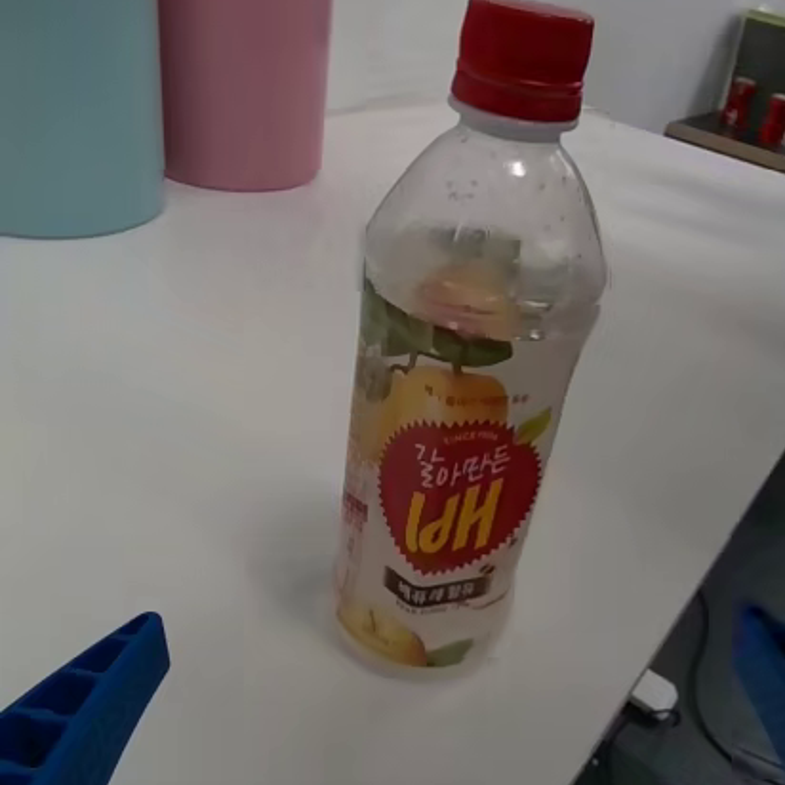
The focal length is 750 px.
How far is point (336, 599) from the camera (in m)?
0.265
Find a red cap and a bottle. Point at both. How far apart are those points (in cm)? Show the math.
Red cap: at (524, 60), depth ≈ 16.4 cm
Bottle: at (481, 288), depth ≈ 17.9 cm
Offset in the image plane ≈ 4.9 cm
Depth offset = 17.9 − 16.4 = 1.5 cm
Distance = √(offset in the image plane² + depth offset²) = √(4.9² + 1.5²) = 5.1 cm
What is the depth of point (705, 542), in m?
0.343
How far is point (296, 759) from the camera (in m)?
0.230
